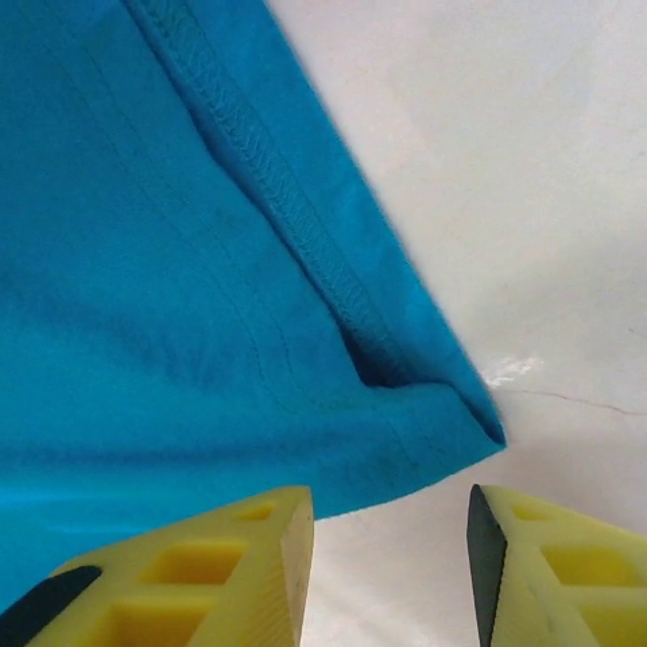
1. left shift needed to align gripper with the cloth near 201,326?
yes
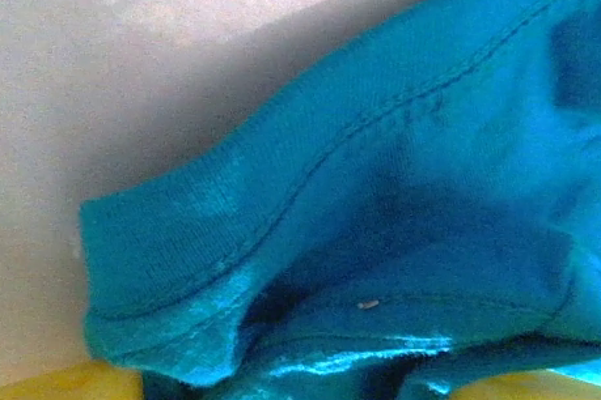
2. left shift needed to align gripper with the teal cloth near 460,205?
no
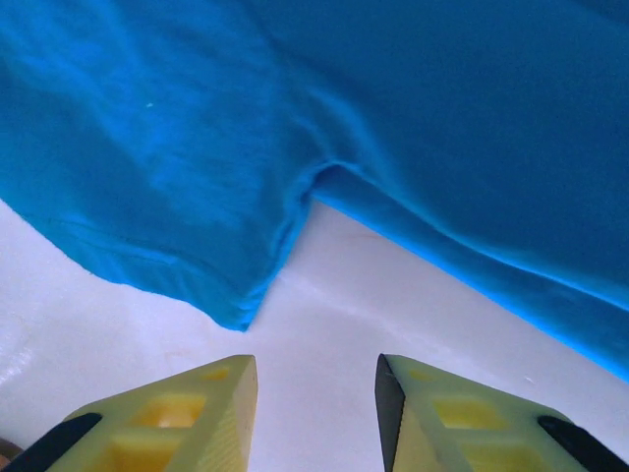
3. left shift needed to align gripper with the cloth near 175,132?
yes
